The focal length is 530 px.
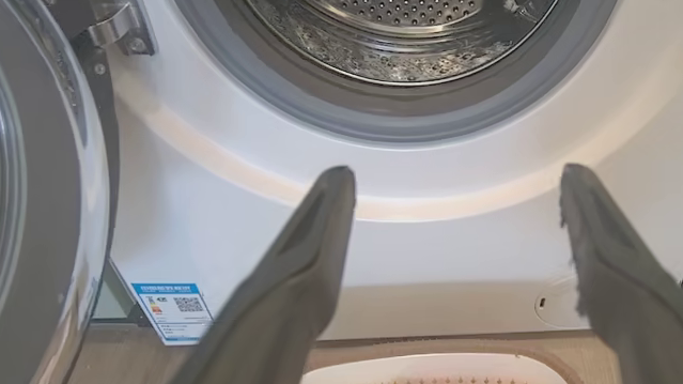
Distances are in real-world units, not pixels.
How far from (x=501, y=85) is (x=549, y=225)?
15.9 cm

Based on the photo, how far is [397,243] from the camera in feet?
1.76

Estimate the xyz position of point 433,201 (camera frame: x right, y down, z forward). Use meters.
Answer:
(0.087, 0.010, 0.512)

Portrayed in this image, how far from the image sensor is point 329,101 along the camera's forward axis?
17.82 inches

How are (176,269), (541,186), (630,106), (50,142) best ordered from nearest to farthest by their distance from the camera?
1. (50,142)
2. (630,106)
3. (541,186)
4. (176,269)

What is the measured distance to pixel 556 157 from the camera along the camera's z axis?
457 millimetres

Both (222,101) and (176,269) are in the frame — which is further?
(176,269)

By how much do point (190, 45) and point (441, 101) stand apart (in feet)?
0.66

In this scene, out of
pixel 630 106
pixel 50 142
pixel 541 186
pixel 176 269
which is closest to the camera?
pixel 50 142

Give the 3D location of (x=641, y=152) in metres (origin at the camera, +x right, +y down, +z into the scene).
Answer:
(0.257, -0.031, 0.417)

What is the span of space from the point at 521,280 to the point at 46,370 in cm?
42.4

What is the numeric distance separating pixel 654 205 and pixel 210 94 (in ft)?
1.34

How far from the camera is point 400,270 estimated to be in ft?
1.86

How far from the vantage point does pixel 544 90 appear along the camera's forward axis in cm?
40.9

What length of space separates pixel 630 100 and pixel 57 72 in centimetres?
39.0

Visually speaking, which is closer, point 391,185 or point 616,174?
point 616,174

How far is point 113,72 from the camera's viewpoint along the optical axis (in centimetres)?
44.4

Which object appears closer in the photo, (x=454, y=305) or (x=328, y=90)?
(x=328, y=90)

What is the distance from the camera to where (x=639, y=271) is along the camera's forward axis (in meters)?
0.07

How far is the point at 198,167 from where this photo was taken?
1.618ft

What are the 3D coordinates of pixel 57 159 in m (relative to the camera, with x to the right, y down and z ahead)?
(-0.142, -0.018, 0.308)

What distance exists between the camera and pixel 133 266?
1.997 feet

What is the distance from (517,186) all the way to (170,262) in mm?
354
